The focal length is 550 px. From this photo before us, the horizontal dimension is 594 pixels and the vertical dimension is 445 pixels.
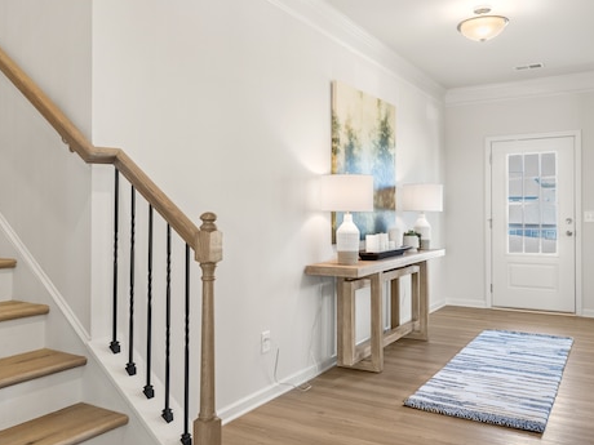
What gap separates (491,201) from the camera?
6.63 m

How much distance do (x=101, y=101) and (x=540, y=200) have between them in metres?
5.38

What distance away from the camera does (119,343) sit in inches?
95.8

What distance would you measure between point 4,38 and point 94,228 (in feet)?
3.68

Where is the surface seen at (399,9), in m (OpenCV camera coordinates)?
(0.77, -1.61, 4.12)

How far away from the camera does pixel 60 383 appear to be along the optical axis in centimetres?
228

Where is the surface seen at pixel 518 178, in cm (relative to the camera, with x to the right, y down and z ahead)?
(261, -52, 648)

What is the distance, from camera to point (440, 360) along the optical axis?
431cm

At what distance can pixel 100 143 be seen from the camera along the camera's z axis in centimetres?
239

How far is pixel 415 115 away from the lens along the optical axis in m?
5.91

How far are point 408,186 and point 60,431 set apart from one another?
3945 millimetres

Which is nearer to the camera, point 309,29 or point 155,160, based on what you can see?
point 155,160

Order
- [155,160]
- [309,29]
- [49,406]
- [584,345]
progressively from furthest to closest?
[584,345] > [309,29] > [155,160] > [49,406]

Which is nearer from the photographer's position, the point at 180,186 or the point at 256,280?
the point at 180,186

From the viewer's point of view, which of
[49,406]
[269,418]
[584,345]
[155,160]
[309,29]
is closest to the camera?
[49,406]

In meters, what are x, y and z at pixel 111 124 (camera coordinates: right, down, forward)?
(-0.82, -0.44, 2.44)

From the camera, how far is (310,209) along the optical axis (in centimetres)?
389

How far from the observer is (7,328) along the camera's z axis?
2.35 meters

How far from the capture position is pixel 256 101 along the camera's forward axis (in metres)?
3.33

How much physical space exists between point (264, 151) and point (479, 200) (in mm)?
4109

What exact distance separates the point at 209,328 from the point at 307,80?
89.4 inches

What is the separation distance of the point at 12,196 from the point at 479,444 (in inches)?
102

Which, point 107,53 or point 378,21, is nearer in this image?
point 107,53
